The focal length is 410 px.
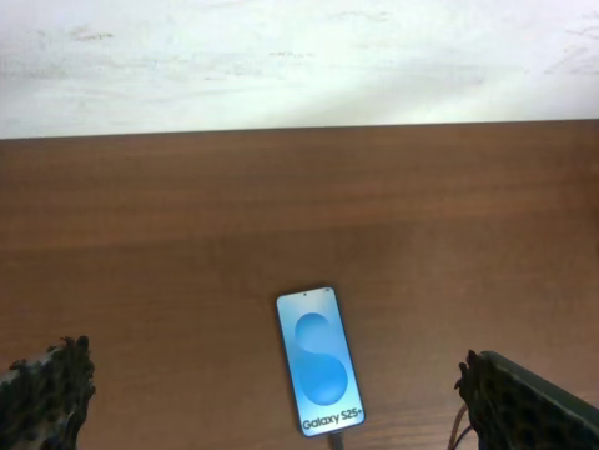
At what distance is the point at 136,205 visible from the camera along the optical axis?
498 millimetres

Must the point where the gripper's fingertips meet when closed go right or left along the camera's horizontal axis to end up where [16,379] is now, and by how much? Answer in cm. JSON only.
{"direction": "left", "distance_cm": 4.6}

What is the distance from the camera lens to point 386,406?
47.0 centimetres

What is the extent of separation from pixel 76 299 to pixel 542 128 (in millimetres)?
708

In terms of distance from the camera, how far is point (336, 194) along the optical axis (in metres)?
0.549

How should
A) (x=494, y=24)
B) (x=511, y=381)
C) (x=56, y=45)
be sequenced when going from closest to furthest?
(x=511, y=381)
(x=56, y=45)
(x=494, y=24)

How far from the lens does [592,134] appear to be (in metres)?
0.663

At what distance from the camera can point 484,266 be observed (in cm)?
55.1

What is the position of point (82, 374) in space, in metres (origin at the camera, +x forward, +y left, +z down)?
(0.091, 0.050, 0.034)

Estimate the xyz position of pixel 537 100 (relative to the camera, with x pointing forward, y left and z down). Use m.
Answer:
(0.593, -0.343, -0.179)

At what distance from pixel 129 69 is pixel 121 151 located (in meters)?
0.133

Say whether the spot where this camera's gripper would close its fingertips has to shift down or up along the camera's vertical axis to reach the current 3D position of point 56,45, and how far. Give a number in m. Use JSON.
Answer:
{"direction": "up", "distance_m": 0.204}

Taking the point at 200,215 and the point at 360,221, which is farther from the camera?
the point at 360,221

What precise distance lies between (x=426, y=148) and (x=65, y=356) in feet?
1.914

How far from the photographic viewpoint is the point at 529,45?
475 millimetres

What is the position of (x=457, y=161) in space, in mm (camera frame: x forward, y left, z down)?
(600, -230, -92)

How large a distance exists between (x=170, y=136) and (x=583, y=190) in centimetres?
61.1

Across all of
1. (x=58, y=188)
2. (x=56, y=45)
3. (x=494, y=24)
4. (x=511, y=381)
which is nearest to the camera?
(x=511, y=381)

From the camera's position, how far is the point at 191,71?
434mm

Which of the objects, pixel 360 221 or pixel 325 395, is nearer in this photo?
pixel 325 395

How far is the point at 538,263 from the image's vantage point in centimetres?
56.8

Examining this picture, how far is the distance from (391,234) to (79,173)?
409 millimetres

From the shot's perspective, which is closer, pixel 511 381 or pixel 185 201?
pixel 511 381

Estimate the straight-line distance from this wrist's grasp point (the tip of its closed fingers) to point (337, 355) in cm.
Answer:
39.8

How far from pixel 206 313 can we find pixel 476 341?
336 mm

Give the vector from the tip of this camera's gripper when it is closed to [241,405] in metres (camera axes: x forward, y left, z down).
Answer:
(0.349, 0.060, 0.165)

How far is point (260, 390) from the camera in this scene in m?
0.453
